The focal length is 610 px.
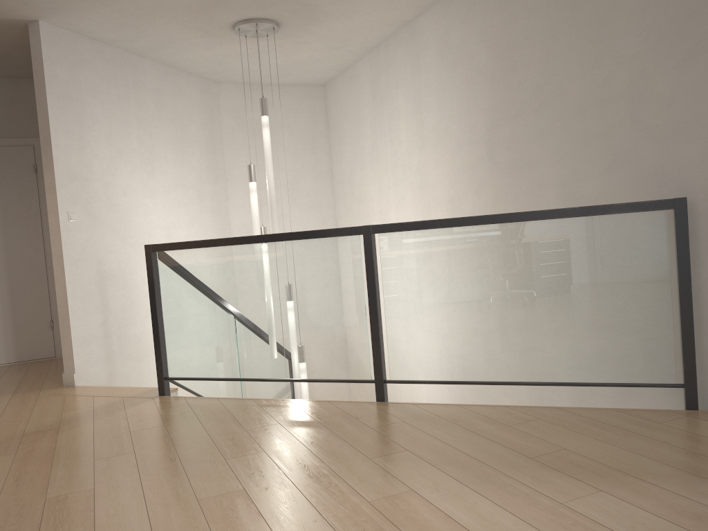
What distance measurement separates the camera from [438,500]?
7.05ft

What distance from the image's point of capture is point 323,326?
11.8 feet

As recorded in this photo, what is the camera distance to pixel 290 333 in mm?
3683

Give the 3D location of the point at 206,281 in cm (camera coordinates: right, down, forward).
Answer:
(-93, 10, 388)

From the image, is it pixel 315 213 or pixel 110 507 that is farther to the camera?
pixel 315 213

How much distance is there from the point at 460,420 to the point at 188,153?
413 cm

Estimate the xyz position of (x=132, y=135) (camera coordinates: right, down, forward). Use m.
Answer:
(-1.91, -1.12, 5.29)

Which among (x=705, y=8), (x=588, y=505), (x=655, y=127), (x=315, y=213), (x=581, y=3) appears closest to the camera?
(x=588, y=505)

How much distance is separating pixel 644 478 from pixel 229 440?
6.03ft

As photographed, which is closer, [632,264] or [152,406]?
[632,264]

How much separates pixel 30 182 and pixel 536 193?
15.4ft

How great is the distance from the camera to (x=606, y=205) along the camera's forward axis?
296cm

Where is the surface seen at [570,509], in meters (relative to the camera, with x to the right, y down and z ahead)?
(0.71, 0.80, 2.00)

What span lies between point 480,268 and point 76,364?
3.15 metres

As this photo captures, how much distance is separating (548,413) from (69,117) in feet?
13.1

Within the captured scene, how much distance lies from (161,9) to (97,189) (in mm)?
1475

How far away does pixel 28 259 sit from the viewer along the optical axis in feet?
19.2

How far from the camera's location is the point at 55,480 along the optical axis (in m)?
2.64

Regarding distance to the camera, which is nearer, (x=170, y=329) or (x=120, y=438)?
(x=120, y=438)

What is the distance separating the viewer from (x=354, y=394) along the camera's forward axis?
278 inches

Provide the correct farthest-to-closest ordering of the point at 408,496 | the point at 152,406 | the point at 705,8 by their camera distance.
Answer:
the point at 152,406
the point at 705,8
the point at 408,496

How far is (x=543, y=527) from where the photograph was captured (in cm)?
190

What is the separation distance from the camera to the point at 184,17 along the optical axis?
4642mm
